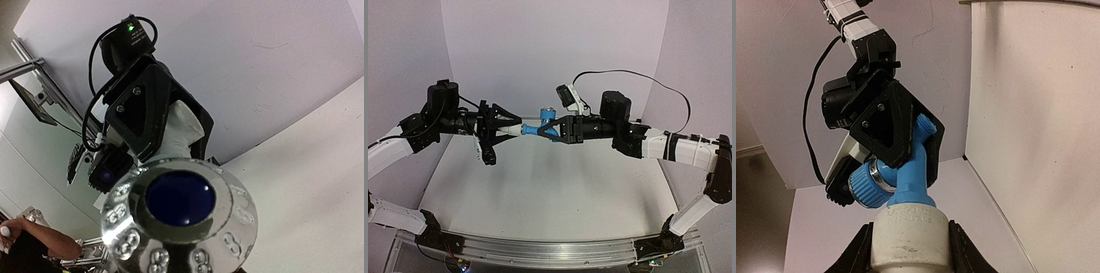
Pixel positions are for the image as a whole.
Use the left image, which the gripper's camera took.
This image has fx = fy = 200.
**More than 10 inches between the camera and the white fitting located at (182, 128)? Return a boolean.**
false

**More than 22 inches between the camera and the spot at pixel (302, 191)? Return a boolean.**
false

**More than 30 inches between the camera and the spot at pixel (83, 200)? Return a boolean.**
true

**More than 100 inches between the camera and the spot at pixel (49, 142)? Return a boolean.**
false

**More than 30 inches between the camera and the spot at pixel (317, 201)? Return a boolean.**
false

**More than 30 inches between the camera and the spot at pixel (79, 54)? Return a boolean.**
false

